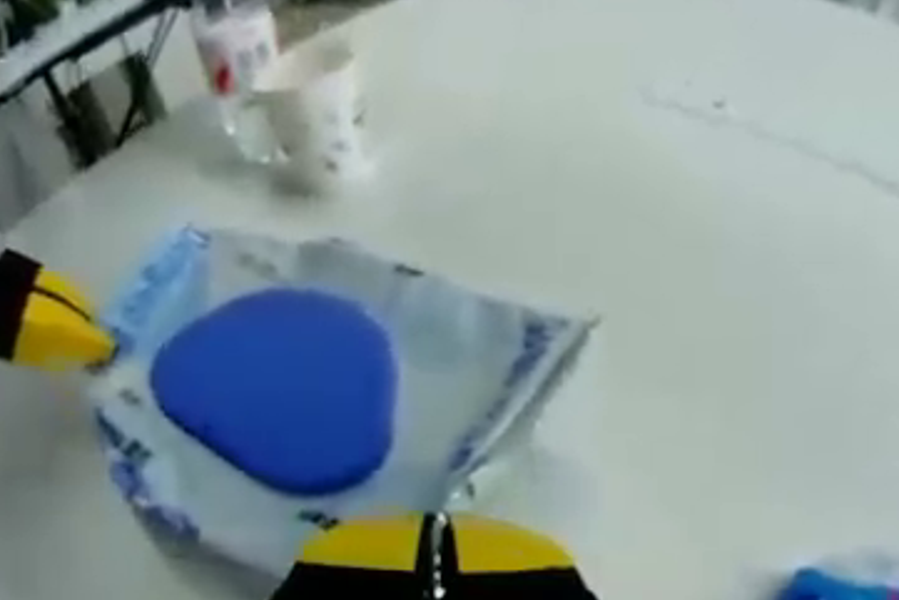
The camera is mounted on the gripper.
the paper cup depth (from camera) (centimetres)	29.0
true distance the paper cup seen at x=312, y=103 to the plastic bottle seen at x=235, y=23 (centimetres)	10.2
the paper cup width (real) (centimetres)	5.8
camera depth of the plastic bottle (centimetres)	31.6
